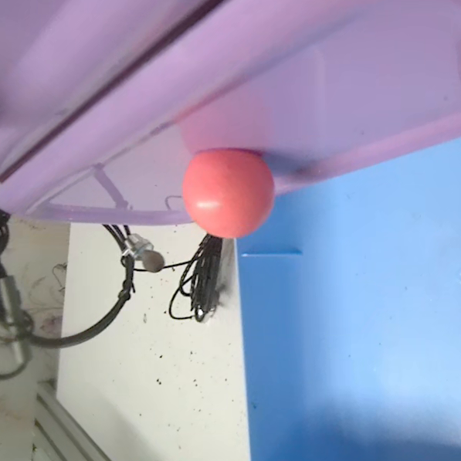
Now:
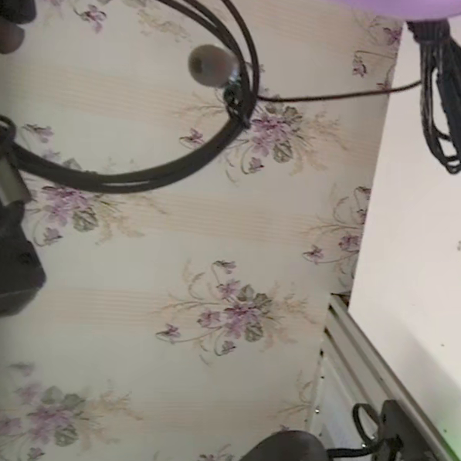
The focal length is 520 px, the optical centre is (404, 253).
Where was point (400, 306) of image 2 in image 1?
[103, 383]
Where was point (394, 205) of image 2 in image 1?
[88, 284]
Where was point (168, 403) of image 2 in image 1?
out of view
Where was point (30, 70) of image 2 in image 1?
out of view
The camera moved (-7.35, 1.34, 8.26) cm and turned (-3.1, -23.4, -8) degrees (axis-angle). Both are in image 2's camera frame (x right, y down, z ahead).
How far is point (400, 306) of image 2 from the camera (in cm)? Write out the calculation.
Match in image 1: (103, 383)
Lens distortion: small, but non-square pixels can throw off triangulation
Estimated depth ≈ 48.5 cm
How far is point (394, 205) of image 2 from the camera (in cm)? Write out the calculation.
Match in image 1: (88, 284)
Lens distortion: small
With the camera's turn undone = (88, 284) rotated by (3.1, 23.4, 8) degrees = (332, 229)
Parallax in x = 332 − 394 = -62 px
Pixels from centre = 332 − 404 = -72 px
Depth = (focal length × move right − pixels from centre × move ahead) / parallax = (520 × (-7.35) − (-72) × 8.26) / (-62) = (-3822 − (-594.72)) / (-62) = -3227.28 / (-62) = 52.1 cm
